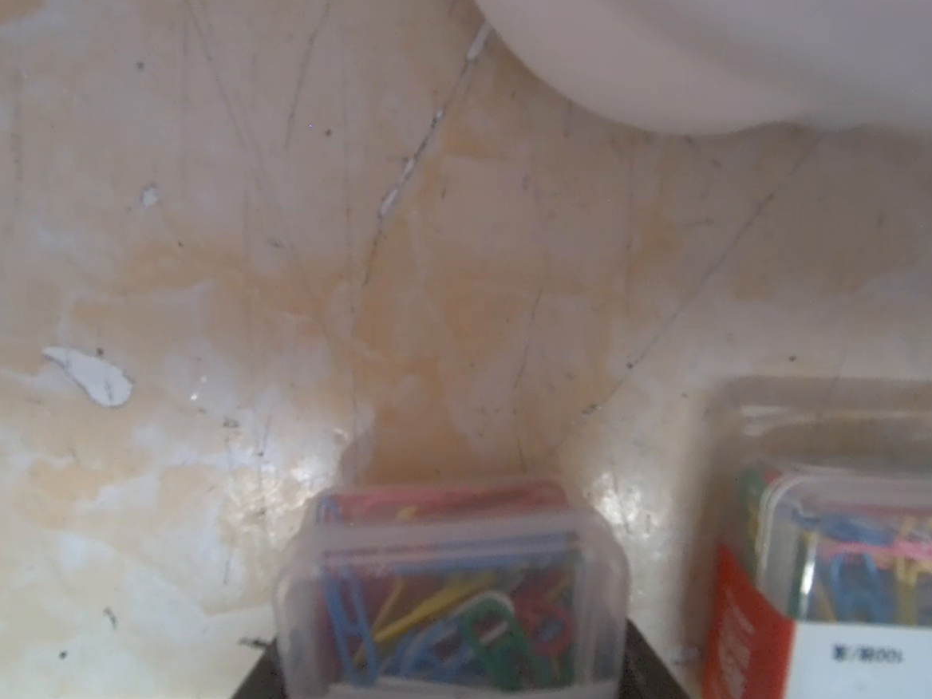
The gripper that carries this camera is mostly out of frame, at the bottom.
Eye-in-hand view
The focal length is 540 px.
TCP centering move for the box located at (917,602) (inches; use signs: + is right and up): (2.9, 0.7)
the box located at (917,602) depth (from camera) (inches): 3.3
